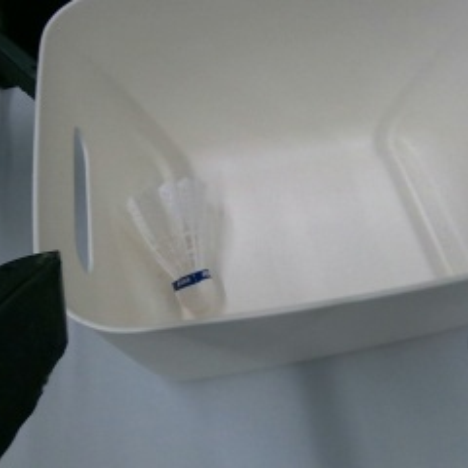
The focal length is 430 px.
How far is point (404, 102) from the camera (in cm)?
32.1
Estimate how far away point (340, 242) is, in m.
0.31
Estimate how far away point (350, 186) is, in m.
0.33
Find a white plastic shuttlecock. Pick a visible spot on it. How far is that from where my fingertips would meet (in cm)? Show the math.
Where the fingertips would meet: at (259, 258), depth ≈ 11.2 cm
White plastic shuttlecock: at (166, 209), depth ≈ 29.0 cm
Forward = object depth − fingertip depth = 29.0 − 11.2 = 17.8 cm
Right of the fingertips ≈ -4.9 cm
Down from the fingertips ≈ -2.3 cm
Distance = √(forward² + right² + down²) = √(17.8² + (-4.9)² + (-2.3)²) = 18.6 cm
